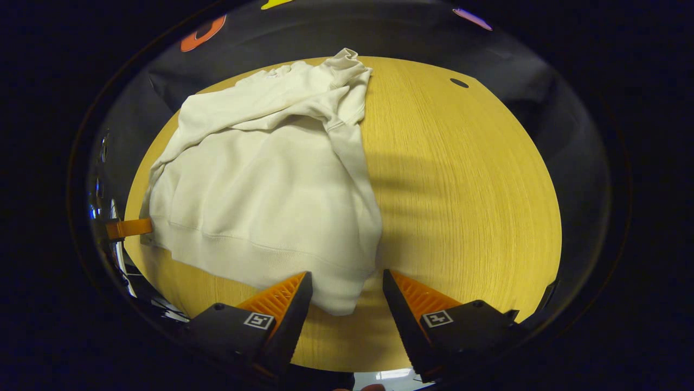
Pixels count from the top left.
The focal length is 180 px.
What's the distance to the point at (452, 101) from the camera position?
247 mm
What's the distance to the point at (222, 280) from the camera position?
137 mm
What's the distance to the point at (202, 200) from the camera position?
157 mm
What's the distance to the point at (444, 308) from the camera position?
73 mm
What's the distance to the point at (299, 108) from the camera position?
187 mm
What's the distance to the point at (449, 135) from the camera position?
204 mm
